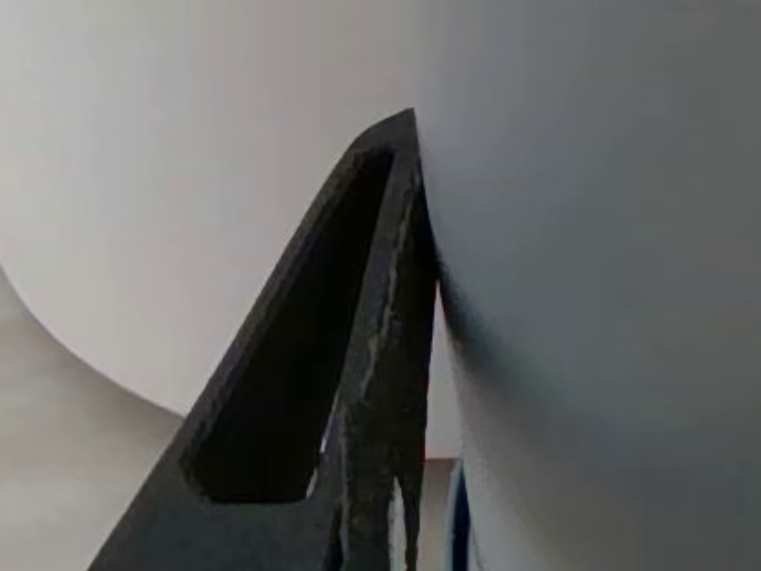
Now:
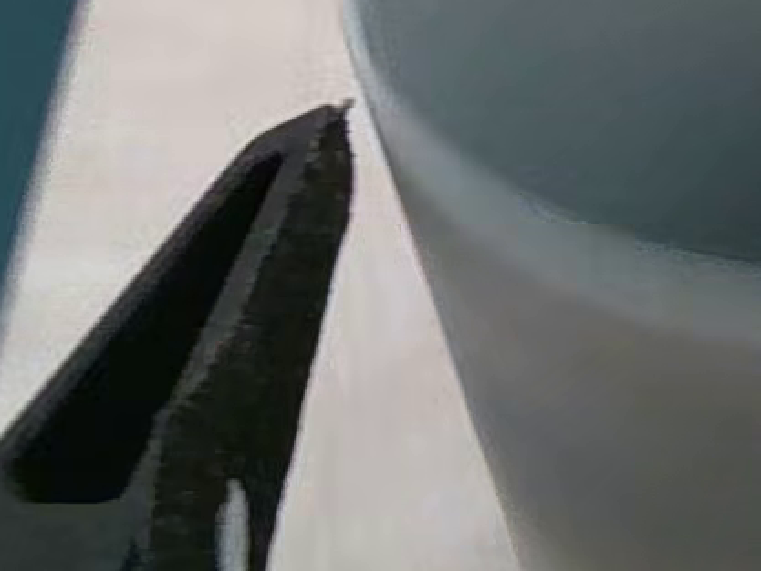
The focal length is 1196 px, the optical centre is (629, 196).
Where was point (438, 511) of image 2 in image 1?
out of view
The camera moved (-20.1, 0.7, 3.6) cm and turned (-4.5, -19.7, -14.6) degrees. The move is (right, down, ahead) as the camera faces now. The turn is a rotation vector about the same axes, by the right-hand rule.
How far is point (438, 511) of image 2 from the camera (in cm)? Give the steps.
Same point in image 1: out of view, so can't triangulate
Depth: about 17.3 cm
